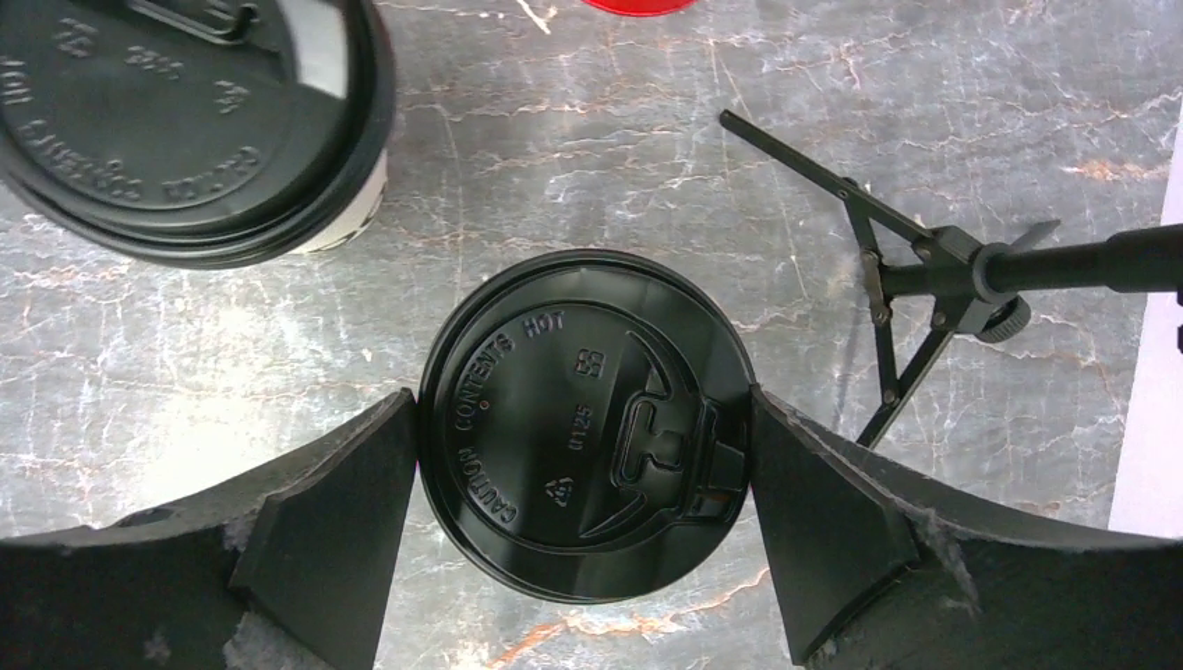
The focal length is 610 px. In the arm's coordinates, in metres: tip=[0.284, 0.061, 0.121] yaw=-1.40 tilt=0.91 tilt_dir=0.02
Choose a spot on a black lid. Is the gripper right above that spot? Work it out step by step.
Black lid: pixel (589, 377)
Going straight down, the gripper lands at: (582, 404)
Offset right in the image ≈ 0.000 m
Offset up in the image ≈ 0.007 m
Image right, in the arm's axes = (cos(yaw), sin(yaw)) = (cos(-1.40), sin(-1.40)) = (0.170, -0.985)
Image up, in the arm's axes = (-sin(yaw), cos(yaw)) = (0.985, 0.170)
Move = offset right × image right + offset up × image up = 0.000 × (0.170, -0.985) + 0.007 × (0.985, 0.170) = (0.007, 0.001) m
Target = tip + move = (0.284, 0.061) + (0.007, 0.001) = (0.291, 0.062) m
Length of the move = √(0.007² + 0.001²) = 0.007 m
Lined up (within 0.02 m)? 0.007 < 0.02, so yes
